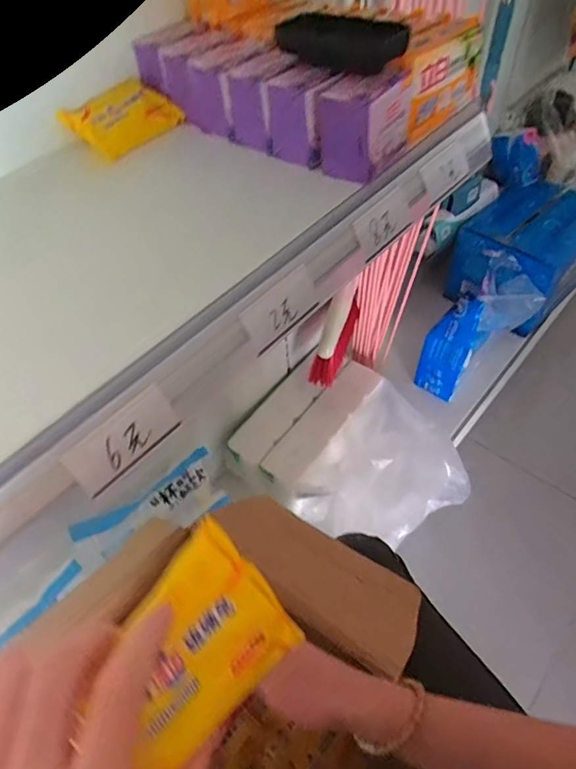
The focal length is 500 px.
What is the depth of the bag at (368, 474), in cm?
100.4
